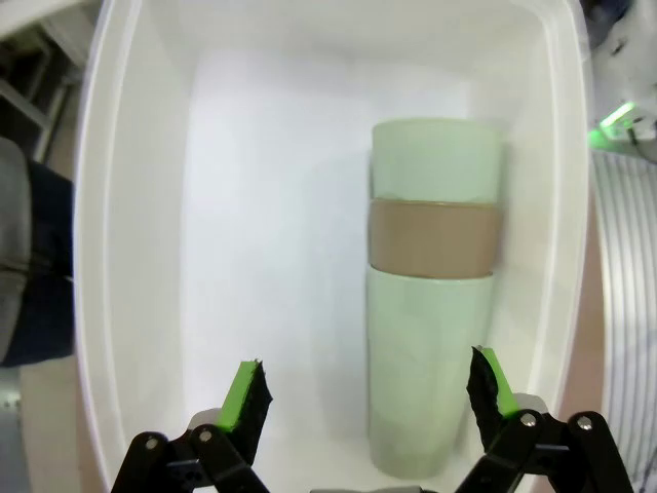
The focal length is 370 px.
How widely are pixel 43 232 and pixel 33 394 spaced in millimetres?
1362

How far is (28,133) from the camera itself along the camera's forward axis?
1292mm

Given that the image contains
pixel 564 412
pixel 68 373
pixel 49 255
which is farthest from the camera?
pixel 68 373

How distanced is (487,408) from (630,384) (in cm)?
56.8

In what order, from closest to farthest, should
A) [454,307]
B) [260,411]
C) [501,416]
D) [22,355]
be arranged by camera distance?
[501,416], [260,411], [454,307], [22,355]

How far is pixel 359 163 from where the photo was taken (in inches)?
9.87

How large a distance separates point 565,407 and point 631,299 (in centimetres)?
30.8

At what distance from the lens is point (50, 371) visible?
1254 millimetres

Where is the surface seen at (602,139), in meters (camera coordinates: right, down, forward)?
(0.500, -0.208, 0.531)

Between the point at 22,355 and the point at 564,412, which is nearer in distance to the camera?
the point at 564,412

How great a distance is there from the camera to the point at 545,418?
0.289ft

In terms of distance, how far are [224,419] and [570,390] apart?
37.2cm

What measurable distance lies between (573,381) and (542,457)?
0.32 metres

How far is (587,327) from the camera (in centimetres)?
33.2

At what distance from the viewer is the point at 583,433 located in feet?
0.24

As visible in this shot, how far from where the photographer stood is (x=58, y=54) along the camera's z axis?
66.38 inches

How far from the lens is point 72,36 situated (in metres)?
1.33

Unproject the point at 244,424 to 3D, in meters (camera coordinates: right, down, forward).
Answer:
(-0.026, 0.052, 0.103)

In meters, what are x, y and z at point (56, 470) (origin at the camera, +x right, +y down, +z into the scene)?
(-1.214, 0.971, 1.121)

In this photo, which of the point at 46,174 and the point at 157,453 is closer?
the point at 157,453

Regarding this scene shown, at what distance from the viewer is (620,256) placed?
0.49 metres

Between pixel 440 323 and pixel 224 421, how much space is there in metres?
0.13

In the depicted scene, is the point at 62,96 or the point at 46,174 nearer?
the point at 46,174
